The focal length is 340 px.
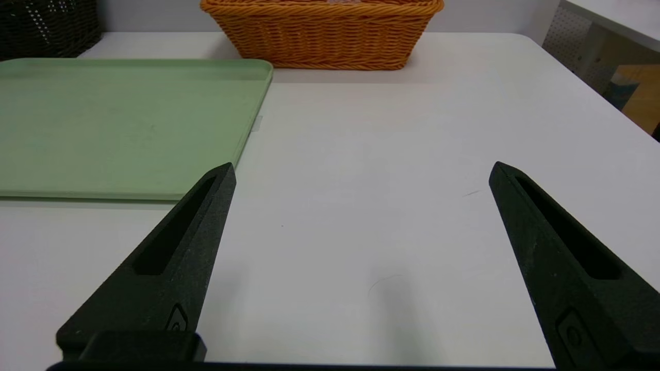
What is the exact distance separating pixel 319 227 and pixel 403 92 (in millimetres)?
232

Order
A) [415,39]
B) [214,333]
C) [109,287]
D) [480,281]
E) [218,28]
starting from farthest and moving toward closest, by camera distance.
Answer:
[218,28] → [415,39] → [480,281] → [214,333] → [109,287]

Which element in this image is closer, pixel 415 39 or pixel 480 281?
pixel 480 281

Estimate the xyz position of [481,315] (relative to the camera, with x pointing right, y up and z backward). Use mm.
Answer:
(86, -74, -193)

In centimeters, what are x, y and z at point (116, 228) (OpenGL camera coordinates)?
(-15.9, -3.0, -24.4)

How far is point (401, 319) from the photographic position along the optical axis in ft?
0.629

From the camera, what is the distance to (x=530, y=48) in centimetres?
50.7

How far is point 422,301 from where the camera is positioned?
200mm

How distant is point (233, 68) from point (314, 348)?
0.384m

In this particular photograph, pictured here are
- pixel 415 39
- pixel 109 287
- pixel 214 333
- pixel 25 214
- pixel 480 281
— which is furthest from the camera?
pixel 415 39

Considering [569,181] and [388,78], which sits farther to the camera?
[388,78]

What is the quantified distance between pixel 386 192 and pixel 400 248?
0.181ft

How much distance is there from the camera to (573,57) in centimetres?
83.0

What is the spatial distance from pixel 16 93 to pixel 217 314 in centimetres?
41.8

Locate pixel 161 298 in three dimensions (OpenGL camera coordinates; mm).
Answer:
(-34, -22, -67)

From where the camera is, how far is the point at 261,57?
1.460 feet

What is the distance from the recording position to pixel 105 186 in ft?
0.907

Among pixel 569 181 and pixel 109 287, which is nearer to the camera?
pixel 109 287

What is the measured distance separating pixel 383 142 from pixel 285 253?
15.3cm

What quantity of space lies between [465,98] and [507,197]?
31.9cm

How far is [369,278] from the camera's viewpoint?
212mm

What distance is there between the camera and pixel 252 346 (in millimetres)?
181

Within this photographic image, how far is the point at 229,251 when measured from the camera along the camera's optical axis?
22.8 centimetres
